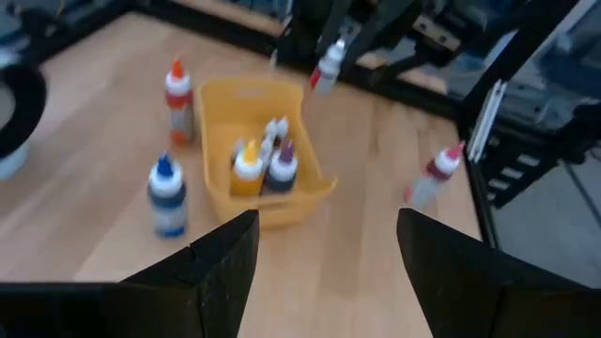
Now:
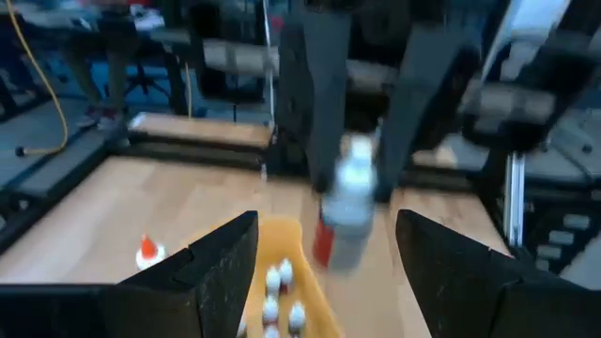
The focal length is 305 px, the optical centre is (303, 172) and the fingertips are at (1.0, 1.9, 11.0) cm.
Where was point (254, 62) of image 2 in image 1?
out of view
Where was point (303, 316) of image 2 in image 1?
[294, 162]
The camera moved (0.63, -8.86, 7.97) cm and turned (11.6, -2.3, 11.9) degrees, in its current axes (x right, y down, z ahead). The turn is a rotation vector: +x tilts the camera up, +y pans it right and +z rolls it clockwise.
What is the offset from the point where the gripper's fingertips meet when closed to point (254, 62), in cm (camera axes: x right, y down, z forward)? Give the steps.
Match in image 1: out of view, so can't triangulate
Estimated depth ≈ 15.5 cm
Right of the camera = (x - centre x) × depth / focal length = (254 - 303) × 15.5 / 305 = -2.5 cm
Down from the camera = (y - centre y) × depth / focal length = (62 - 172) × 15.5 / 305 = -5.6 cm
Offset = (right, down, depth) - fingertips = (-2.5, -5.6, 15.5) - (1.0, 1.9, 11.0) = (-3.5, -7.5, 4.5) cm
Would the fingertips close on that exact spot? no
